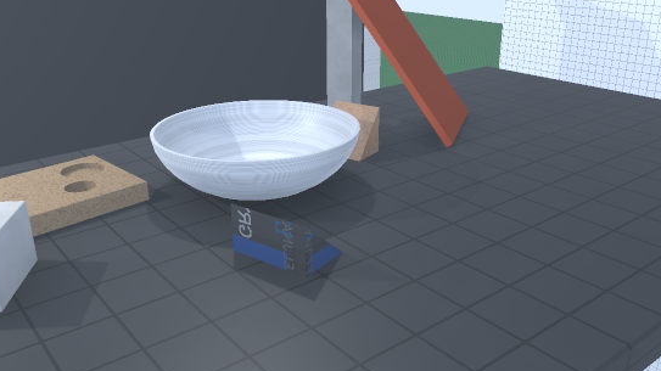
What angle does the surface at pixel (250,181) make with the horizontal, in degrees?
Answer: 61
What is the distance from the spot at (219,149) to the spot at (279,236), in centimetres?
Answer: 22.3
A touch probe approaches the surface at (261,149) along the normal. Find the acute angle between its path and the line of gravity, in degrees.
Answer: 34
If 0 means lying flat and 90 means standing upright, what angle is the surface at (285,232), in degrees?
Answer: 90
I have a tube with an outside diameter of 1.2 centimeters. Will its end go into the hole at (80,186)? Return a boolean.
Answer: True
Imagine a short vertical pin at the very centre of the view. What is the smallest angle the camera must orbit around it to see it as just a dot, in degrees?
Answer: 68
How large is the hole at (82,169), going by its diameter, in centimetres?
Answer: 3.8
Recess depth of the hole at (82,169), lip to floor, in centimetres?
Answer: 0.6
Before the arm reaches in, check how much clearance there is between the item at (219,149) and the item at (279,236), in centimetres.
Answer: 3.1
